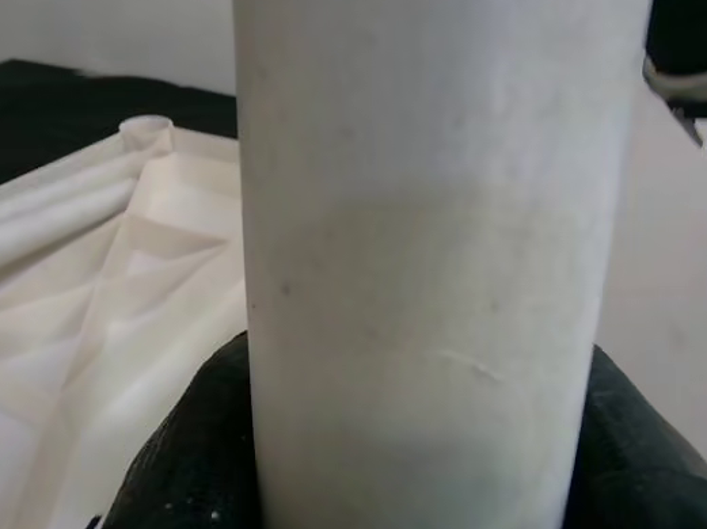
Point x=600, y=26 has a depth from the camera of 2.1 inches.
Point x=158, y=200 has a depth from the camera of 16.8 inches.
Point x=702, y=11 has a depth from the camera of 8.2 inches.
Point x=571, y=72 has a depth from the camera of 2.1 inches.
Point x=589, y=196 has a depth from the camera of 2.2 inches.
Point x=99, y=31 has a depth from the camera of 32.1 inches.
